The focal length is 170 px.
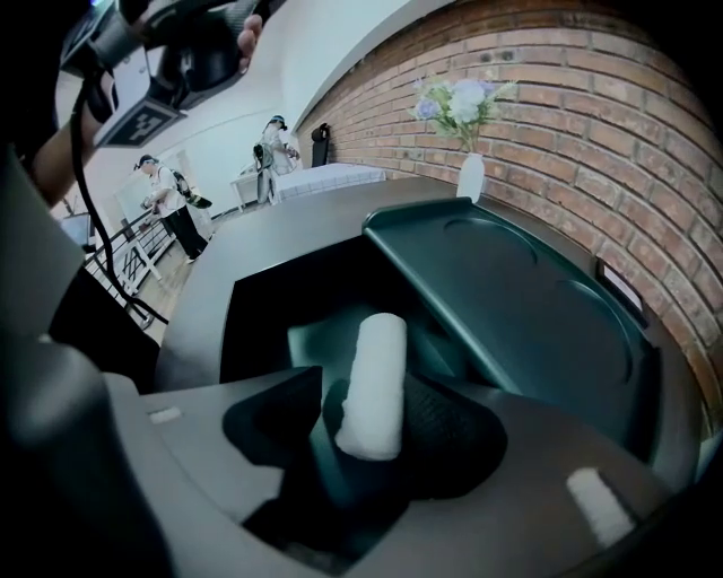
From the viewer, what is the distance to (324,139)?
129.7 centimetres

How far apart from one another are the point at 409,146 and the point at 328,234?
0.67m

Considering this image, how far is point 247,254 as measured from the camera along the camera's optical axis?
0.884ft

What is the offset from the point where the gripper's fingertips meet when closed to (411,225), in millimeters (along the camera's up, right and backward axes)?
(107, 48, -33)

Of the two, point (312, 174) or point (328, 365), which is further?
point (312, 174)

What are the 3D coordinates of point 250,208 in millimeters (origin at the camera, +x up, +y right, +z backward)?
(1744, -2525, -3132)

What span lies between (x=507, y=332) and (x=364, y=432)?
0.08 metres

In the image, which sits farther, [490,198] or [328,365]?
[490,198]

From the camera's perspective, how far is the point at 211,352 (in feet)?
0.45

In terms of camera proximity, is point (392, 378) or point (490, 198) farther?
point (490, 198)

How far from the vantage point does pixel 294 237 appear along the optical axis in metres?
0.29

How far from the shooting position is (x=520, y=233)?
0.397ft

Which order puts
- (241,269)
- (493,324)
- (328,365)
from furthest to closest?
(241,269) > (328,365) > (493,324)

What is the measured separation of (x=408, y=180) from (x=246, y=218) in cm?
58.0

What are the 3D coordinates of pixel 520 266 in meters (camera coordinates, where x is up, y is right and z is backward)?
(0.014, 0.107, -0.093)

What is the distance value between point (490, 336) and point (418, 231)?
9.6 cm

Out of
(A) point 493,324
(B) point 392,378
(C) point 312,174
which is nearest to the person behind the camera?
(A) point 493,324

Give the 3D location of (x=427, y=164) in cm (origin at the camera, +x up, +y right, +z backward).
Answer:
(49.6, 25.2, -57.4)

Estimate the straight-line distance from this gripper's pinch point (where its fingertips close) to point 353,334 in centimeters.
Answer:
5.2

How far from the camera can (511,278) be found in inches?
3.41

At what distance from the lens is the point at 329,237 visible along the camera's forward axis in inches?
10.99

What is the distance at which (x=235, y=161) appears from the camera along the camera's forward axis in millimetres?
2517

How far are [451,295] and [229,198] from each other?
4544 millimetres

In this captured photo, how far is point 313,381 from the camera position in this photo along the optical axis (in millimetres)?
79

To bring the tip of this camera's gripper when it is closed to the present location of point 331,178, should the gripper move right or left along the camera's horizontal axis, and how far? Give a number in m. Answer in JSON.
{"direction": "left", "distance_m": 0.160}

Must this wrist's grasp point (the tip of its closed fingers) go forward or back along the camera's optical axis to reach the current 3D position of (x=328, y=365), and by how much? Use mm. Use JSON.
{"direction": "forward", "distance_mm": 32}

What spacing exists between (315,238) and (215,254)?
0.23 metres
